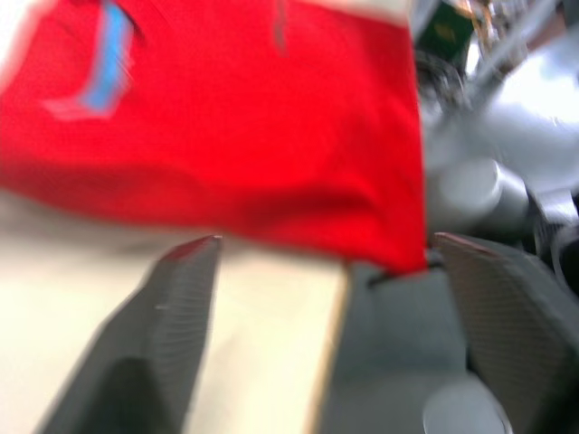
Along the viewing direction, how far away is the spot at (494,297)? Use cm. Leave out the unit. 7.2
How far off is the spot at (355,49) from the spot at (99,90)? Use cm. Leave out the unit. 15.8
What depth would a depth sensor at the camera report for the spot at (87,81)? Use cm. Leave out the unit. 17.5
